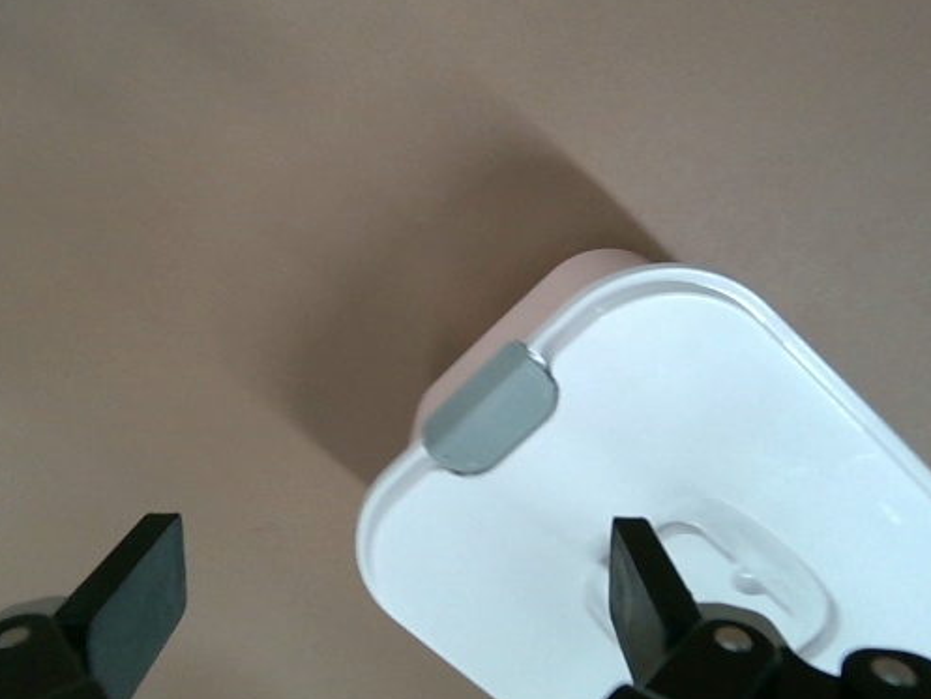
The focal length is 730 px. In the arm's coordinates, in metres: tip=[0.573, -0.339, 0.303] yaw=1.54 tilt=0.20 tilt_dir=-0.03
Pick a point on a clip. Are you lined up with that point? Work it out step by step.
Clip: at (489, 409)
Where the gripper would land: (424, 244)
Gap right in the picture ≈ 0.031 m
Gap up in the picture ≈ -0.037 m
Picture right, in the arm's axes = (cos(yaw), sin(yaw)) = (cos(1.54), sin(1.54)) = (0.031, 1.000)
Picture up, in the arm's axes = (-sin(yaw), cos(yaw)) = (-1.000, 0.031)
Move = gap right × picture right + gap up × picture up = 0.031 × (0.031, 1.000) + (-0.037) × (-1.000, 0.031) = (0.038, 0.030) m
Target = tip + move = (0.573, -0.339) + (0.038, 0.030) = (0.611, -0.309) m
Length of the move = √(0.038² + 0.030²) = 0.048 m
Lined up (within 0.02 m)? 0.048 ≥ 0.02, so no
